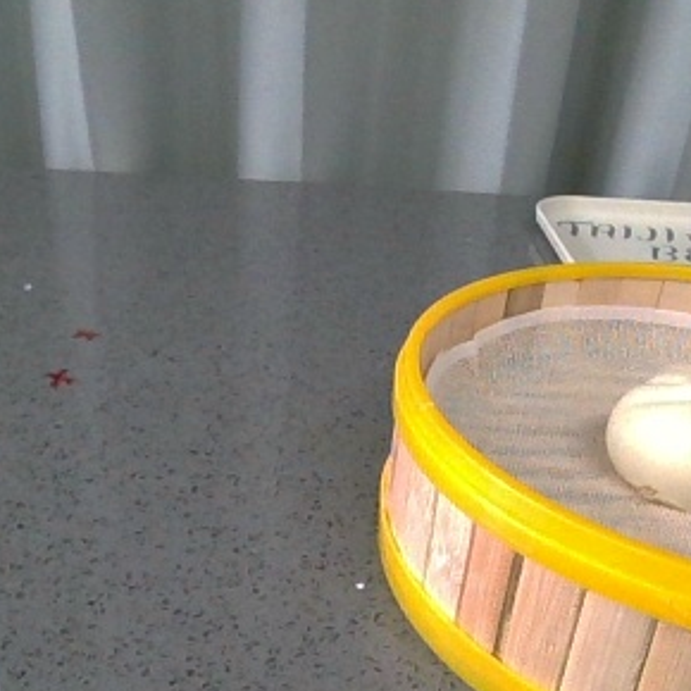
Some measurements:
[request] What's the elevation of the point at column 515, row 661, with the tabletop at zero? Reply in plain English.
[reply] It's 1.7 centimetres up.
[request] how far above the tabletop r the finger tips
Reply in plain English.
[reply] I'd estimate 12.2 centimetres.
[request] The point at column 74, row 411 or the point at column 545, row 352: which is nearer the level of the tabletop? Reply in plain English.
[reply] The point at column 74, row 411 is lower.
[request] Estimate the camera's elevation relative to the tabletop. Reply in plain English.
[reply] The camera is at 19.3 centimetres.
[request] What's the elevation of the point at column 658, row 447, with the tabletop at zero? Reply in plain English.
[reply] It's 4.7 centimetres up.
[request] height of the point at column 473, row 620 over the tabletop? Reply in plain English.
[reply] It's 2.1 centimetres up.
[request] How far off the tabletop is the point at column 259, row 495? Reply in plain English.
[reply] Its height is 0.0 centimetres.
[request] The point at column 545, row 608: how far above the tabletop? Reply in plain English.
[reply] Its height is 3.9 centimetres.
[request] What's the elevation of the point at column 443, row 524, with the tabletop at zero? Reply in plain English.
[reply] It's 4.2 centimetres up.
